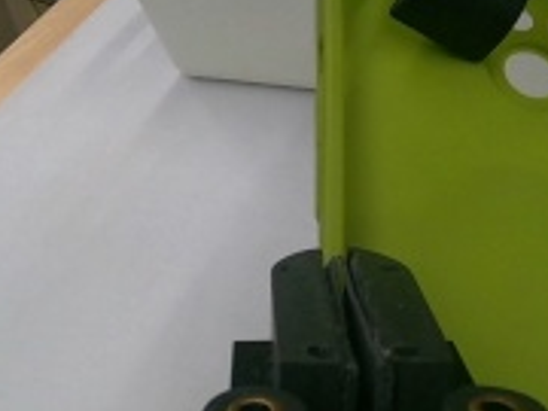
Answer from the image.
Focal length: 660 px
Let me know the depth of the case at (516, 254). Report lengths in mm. 111mm
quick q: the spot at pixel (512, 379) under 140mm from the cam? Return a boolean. true
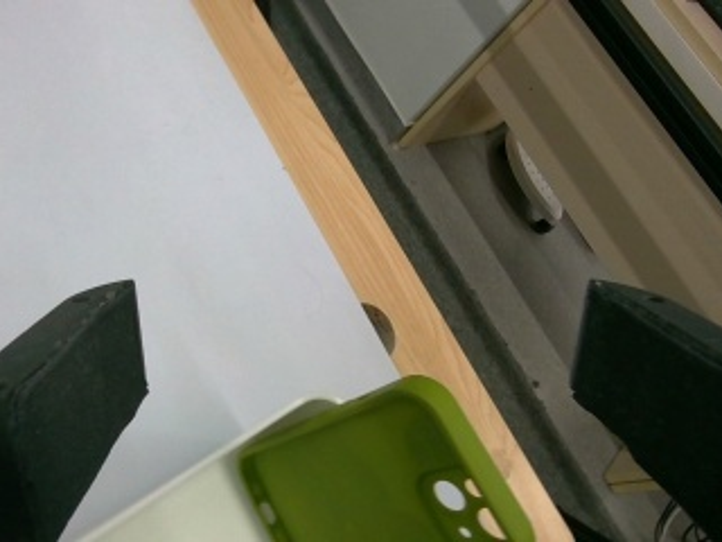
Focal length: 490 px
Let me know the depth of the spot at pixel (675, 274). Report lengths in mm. 1199mm
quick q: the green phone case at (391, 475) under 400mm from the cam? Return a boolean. true
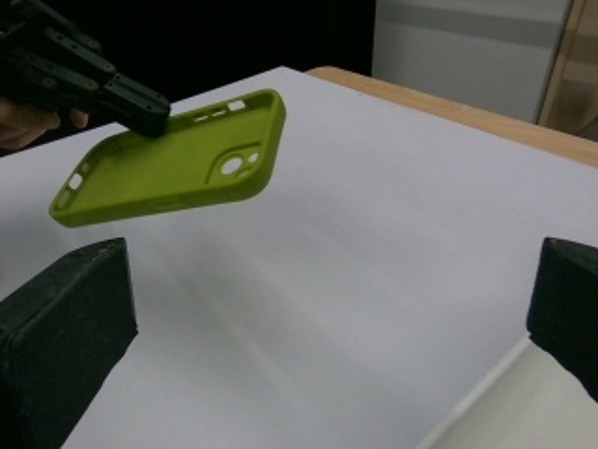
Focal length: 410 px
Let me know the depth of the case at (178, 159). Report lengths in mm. 240mm
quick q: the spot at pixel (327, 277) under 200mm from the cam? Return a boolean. false
